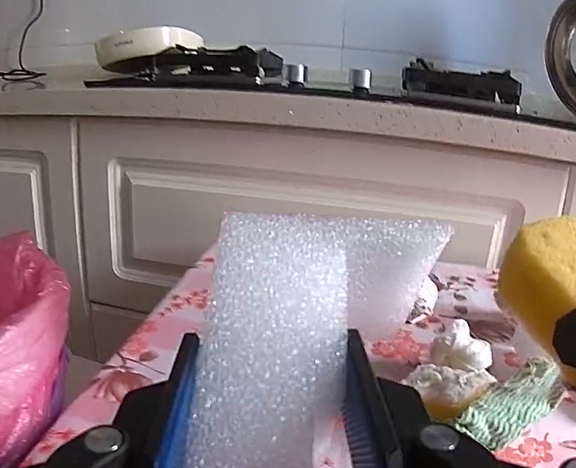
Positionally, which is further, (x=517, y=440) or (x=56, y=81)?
(x=56, y=81)

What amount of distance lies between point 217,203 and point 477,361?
1.495 ft

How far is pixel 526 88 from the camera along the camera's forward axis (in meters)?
1.076

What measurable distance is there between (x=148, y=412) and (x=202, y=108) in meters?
0.590

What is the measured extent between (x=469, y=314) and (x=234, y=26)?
95.6cm

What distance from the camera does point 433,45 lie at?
109.0 cm

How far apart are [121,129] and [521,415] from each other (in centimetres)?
64.0

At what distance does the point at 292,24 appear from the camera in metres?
1.136

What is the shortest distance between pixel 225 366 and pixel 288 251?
3.8 centimetres

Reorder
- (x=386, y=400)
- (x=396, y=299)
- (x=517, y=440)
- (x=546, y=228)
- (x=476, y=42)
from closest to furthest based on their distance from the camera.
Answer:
(x=386, y=400) → (x=396, y=299) → (x=546, y=228) → (x=517, y=440) → (x=476, y=42)

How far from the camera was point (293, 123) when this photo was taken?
0.623 meters

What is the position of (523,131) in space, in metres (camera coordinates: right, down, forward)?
(0.303, -0.130, 0.568)

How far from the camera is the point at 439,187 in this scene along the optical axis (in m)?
0.638

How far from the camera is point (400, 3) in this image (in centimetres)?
107.3

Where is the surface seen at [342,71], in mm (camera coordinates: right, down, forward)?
(134, -397, 1154)

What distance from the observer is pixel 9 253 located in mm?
390

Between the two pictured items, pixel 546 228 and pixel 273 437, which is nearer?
pixel 273 437

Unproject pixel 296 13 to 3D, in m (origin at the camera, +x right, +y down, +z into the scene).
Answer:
(0.024, -0.544, 1.126)

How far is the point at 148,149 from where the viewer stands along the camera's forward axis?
697mm

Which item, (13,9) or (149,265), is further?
(13,9)

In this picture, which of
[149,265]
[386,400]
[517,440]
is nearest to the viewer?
[386,400]

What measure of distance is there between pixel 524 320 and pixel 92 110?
0.671m

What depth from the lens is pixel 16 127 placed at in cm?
72.8
